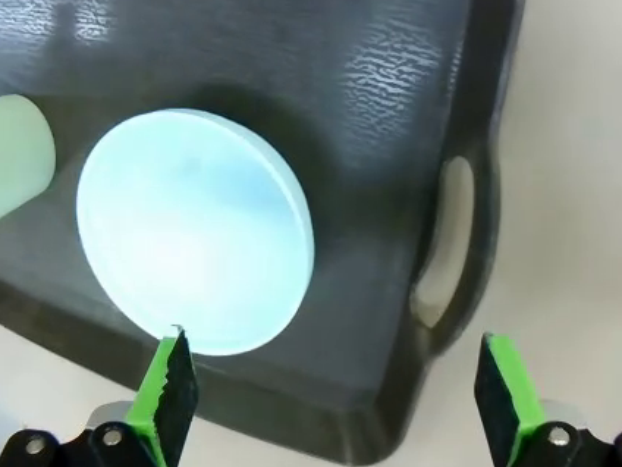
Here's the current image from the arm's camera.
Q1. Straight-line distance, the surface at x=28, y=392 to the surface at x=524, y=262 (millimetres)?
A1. The distance is about 418mm.

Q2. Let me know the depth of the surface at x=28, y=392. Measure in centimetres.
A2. Estimated at 41.9cm.

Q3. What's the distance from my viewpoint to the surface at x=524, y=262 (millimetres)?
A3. Depth: 244mm.

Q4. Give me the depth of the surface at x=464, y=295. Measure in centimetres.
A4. 22.2cm or so.

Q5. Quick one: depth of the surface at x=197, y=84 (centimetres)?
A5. Estimated at 25.3cm.

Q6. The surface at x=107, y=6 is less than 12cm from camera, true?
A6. no

